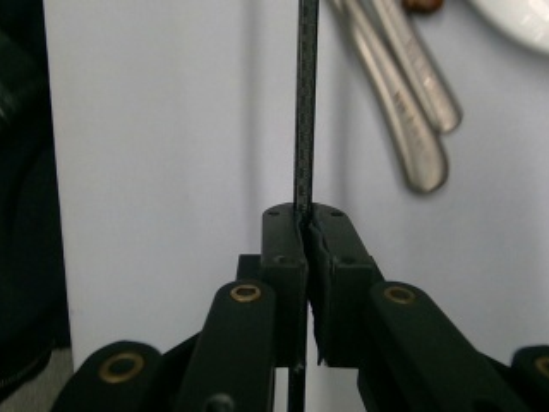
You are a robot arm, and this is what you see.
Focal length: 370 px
* **the spot at pixel (x=177, y=248) vs the chopstick at (x=306, y=103) nearer:** The chopstick at (x=306, y=103)
* **the spot at pixel (x=220, y=107) vs the spot at pixel (x=318, y=254) nearer:** The spot at pixel (x=318, y=254)
* **camera depth of the spot at pixel (x=134, y=309):** 13.8 cm
* **range to the spot at pixel (x=508, y=72):** 14.7 cm
* **sensor-to-spot at pixel (x=136, y=302) distance:** 13.8 cm
* **estimated depth of the spot at pixel (x=215, y=280):** 13.9 cm
